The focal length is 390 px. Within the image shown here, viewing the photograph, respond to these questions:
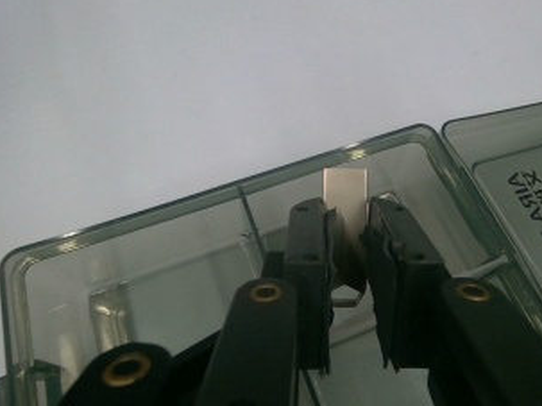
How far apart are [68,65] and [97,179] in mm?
67

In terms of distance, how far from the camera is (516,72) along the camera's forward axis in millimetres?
187

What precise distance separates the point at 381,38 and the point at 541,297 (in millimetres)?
150

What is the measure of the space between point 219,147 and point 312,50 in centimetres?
7.2

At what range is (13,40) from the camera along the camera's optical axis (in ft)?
0.66

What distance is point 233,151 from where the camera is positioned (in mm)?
170

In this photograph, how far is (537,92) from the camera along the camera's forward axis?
181 mm

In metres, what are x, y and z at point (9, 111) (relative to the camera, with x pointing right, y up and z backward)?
(-0.114, 0.040, -0.183)

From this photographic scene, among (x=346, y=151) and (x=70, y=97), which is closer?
(x=346, y=151)

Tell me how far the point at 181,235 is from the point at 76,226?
0.183 feet

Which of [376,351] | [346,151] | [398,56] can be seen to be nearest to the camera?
[346,151]

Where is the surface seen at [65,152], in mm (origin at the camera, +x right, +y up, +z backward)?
(-85, 21, -173)

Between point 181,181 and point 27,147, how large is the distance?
2.66 inches

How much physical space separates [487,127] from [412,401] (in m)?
0.10

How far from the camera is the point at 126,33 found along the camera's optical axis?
20.3 cm

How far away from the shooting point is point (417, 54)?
19.3 centimetres

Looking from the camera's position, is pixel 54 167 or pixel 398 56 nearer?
pixel 54 167

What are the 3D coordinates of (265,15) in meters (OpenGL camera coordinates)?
(-0.002, 0.099, -0.207)

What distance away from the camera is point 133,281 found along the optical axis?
0.480ft

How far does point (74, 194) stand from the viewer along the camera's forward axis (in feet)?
0.54

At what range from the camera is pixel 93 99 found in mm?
185

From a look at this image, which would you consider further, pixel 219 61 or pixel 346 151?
pixel 219 61

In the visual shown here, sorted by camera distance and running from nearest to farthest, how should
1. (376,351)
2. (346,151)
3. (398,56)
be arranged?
(346,151)
(376,351)
(398,56)
